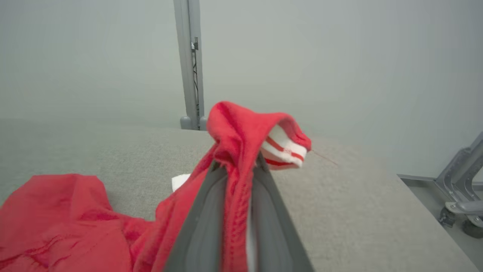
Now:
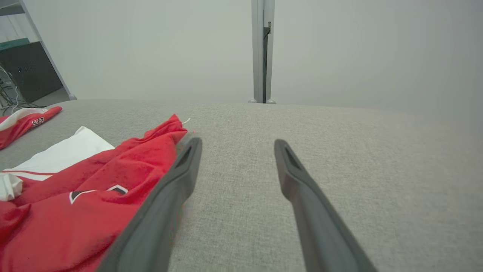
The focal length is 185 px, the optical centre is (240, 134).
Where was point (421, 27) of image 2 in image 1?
[340, 54]
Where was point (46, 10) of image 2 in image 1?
out of view
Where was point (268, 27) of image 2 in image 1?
[195, 42]
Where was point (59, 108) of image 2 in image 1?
out of view
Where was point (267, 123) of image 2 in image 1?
[166, 164]
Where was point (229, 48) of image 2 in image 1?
[155, 61]
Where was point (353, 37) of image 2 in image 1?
[280, 59]
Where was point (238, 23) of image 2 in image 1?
[161, 34]
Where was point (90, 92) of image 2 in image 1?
out of view
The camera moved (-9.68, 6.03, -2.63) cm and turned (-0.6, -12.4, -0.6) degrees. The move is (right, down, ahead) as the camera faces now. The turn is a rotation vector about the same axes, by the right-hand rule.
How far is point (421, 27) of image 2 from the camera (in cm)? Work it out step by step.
Same point in image 1: (340, 54)
Lens distortion: too large to triangulate
Estimated depth ≈ 47.1 cm
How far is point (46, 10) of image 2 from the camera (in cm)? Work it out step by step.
Same point in image 1: out of view, so can't triangulate
Estimated depth ≈ 69.7 cm
